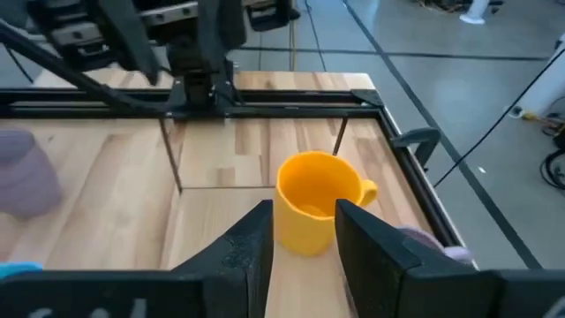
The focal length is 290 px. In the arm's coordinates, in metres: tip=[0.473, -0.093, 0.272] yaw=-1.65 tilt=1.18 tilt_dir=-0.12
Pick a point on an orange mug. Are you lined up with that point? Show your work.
Orange mug: at (313, 203)
Where the gripper would land if it went straight down: below the image
Gap right in the image ≈ 0.048 m
Gap up in the image ≈ 0.161 m
Image right, in the arm's axes = (cos(yaw), sin(yaw)) = (cos(-1.65), sin(-1.65)) = (-0.079, -0.997)
Image up, in the arm's axes = (-sin(yaw), cos(yaw)) = (0.997, -0.079)
Move = gap right · image right + gap up · image up = 0.048 · (-0.079, -0.997) + 0.161 · (0.997, -0.079) = (0.157, -0.061) m
New position = tip + move = (0.473, -0.093) + (0.157, -0.061) = (0.630, -0.154) m
Distance to move = √(0.157² + (-0.061)²) = 0.168 m
Lined up (within 0.02 m)? 0.168 ≥ 0.02, so no
